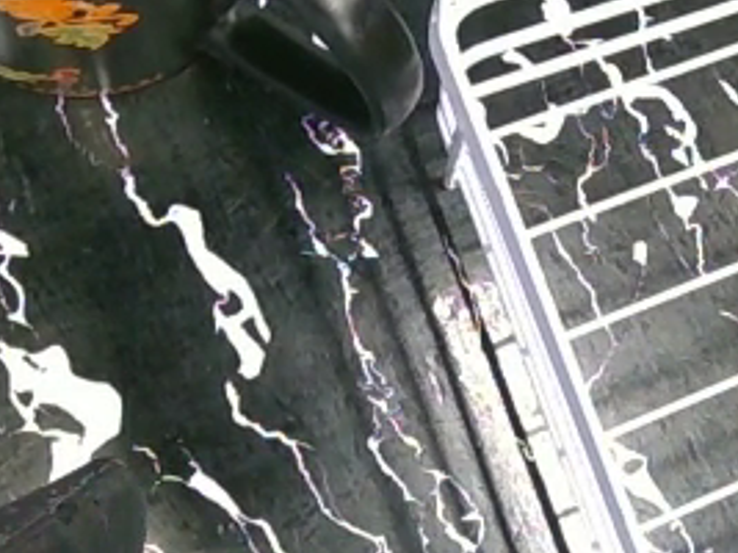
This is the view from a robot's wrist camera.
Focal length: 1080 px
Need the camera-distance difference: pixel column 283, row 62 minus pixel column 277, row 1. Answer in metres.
0.055 metres

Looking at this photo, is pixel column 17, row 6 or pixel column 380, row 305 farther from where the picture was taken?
pixel column 380, row 305

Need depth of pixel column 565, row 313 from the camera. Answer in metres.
0.324 metres

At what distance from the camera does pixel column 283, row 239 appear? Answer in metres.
0.314 metres

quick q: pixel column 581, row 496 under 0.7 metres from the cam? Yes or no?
yes

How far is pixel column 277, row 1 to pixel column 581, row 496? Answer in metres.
0.177 metres

